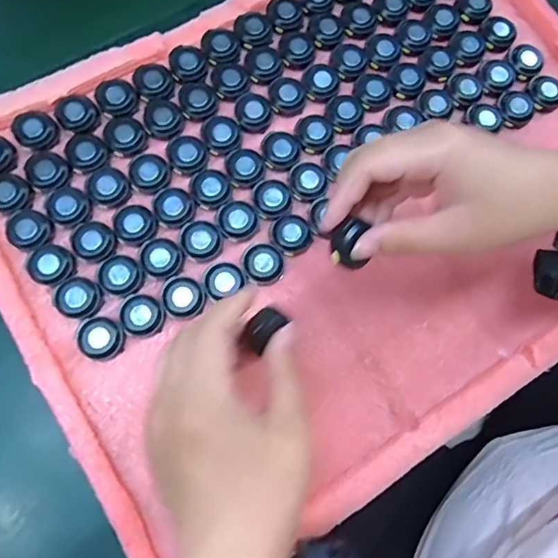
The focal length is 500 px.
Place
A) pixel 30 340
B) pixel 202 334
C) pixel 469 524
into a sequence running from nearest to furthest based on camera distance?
pixel 202 334 < pixel 30 340 < pixel 469 524

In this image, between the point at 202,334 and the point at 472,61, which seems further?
the point at 472,61

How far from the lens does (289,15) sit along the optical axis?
39.4 cm

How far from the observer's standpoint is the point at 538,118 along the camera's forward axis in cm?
40.6

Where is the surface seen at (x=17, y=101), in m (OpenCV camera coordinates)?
(-0.196, -0.134, 0.377)

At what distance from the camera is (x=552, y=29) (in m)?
0.403

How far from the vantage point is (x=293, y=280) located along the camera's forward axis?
364 millimetres

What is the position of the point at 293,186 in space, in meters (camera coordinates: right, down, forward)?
(0.011, -0.069, 0.369)

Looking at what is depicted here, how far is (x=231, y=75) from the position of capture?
38.2 cm

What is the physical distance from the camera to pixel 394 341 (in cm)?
35.8

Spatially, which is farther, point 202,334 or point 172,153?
point 172,153

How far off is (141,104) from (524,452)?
15.99 inches

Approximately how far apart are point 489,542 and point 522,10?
0.435m

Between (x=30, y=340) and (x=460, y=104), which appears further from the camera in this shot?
(x=460, y=104)

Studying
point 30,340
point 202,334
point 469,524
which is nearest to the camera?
point 202,334

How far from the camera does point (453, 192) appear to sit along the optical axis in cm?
24.3

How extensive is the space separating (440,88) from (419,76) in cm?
2.1

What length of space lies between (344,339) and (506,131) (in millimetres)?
217

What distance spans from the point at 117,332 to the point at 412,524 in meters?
0.888

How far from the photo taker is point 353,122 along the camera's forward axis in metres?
0.382

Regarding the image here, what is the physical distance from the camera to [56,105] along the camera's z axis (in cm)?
37.6

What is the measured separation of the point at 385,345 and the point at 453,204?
0.141m

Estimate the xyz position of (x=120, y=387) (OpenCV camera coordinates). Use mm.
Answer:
(-108, 74, 346)
